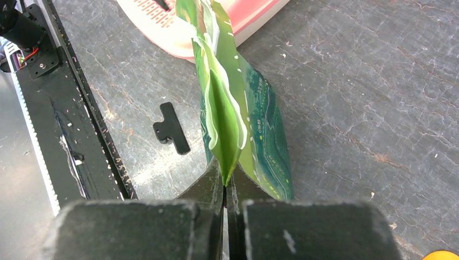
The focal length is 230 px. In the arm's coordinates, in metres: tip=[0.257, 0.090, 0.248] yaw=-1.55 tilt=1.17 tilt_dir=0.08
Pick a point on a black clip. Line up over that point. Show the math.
Black clip: pixel (168, 128)
Going straight down, the gripper lands at: (247, 182)
Gap right in the image ≈ -0.137 m
Gap up in the image ≈ 0.095 m
Image right, in the arm's axes = (cos(yaw), sin(yaw)) = (cos(-1.55), sin(-1.55)) = (0.021, -1.000)
Image up, in the arm's axes = (-sin(yaw), cos(yaw)) = (1.000, 0.021)
Move = gap right × image right + gap up × image up = -0.137 × (0.021, -1.000) + 0.095 × (1.000, 0.021) = (0.092, 0.139) m
Goal = tip + move = (0.257, 0.090) + (0.092, 0.139) = (0.349, 0.229) m
Distance to move = √(0.092² + 0.139²) = 0.167 m
Lined up to begin with (within 0.02 m)? 0.167 ≥ 0.02, so no
